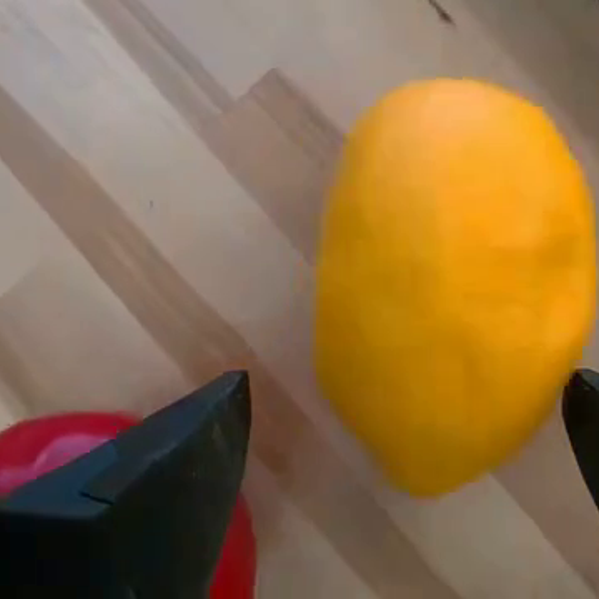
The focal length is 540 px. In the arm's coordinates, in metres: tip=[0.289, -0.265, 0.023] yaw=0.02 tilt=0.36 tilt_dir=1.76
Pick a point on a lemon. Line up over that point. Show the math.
Lemon: at (453, 278)
Going straight down, the gripper lands at: (418, 393)
Error right in the picture: about 0.005 m
Error up in the picture: about 0.022 m
Picture right, in the arm's axes = (cos(yaw), sin(yaw)) = (cos(0.02), sin(0.02)) = (1.000, 0.020)
Picture up, in the arm's axes = (-sin(yaw), cos(yaw)) = (-0.020, 1.000)
Move = error right * picture right + error up * picture up = 0.005 * (1.000, 0.020) + 0.022 * (-0.020, 1.000) = (0.005, 0.022) m
Target = tip + move = (0.289, -0.265) + (0.005, 0.022) = (0.294, -0.243) m
Length of the move = sqrt(0.005^2 + 0.022^2) = 0.023 m
Lined up before moving (within 0.02 m)? 0.023 >= 0.02, so no
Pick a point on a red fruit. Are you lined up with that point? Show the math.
Red fruit: at (4, 456)
Going straight down, the gripper lands at: (418, 393)
Error right in the picture: about -0.080 m
Error up in the picture: about -0.012 m
Picture right, in the arm's axes = (cos(yaw), sin(yaw)) = (cos(0.02), sin(0.02)) = (1.000, 0.020)
Picture up, in the arm's axes = (-sin(yaw), cos(yaw)) = (-0.020, 1.000)
Move = error right * picture right + error up * picture up = -0.080 * (1.000, 0.020) + (-0.012) * (-0.020, 1.000) = (-0.080, -0.014) m
Target = tip + move = (0.289, -0.265) + (-0.080, -0.014) = (0.209, -0.279) m
Length of the move = sqrt((-0.080)^2 + (-0.014)^2) = 0.081 m
Lined up (within 0.02 m)? 0.081 >= 0.02, so no
